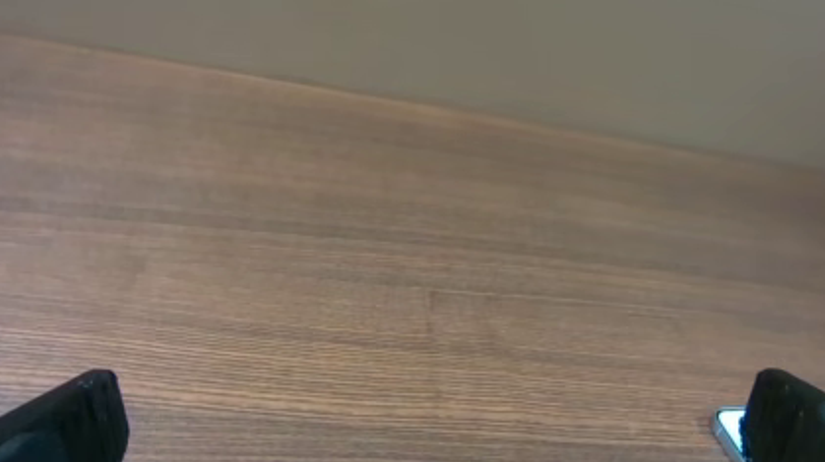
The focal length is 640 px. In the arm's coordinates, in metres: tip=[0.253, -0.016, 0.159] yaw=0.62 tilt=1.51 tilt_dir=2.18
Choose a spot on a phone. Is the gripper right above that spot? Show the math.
Phone: at (725, 431)
Where the gripper would land: below the picture
Gap right in the picture ≈ 0.197 m
Gap up in the picture ≈ 0.164 m
Picture right, in the arm's axes = (cos(yaw), sin(yaw)) = (cos(0.62), sin(0.62)) = (0.814, 0.581)
Picture up, in the arm's axes = (-sin(yaw), cos(yaw)) = (-0.581, 0.814)
Move = gap right * picture right + gap up * picture up = 0.197 * (0.814, 0.581) + 0.164 * (-0.581, 0.814) = (0.065, 0.248) m
New position = tip + move = (0.253, -0.016) + (0.065, 0.248) = (0.318, 0.232) m
Distance to move = sqrt(0.065^2 + 0.248^2) = 0.256 m
Lined up (within 0.02 m)? 0.256 >= 0.02, so no
